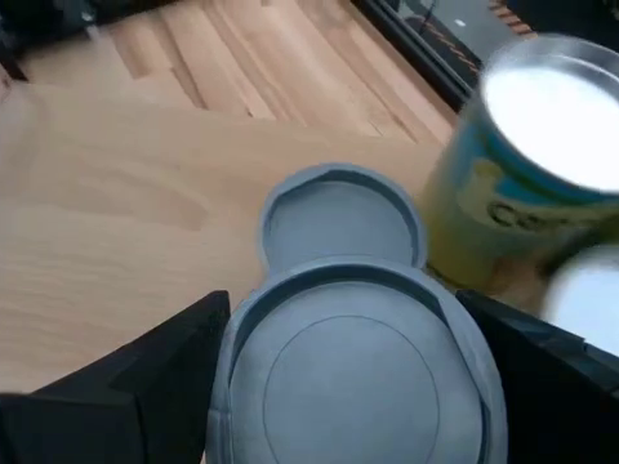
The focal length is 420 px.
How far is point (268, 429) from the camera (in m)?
0.086
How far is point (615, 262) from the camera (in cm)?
12.0
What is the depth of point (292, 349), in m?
0.095
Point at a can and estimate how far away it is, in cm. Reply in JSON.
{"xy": [566, 146], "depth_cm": 13.6}
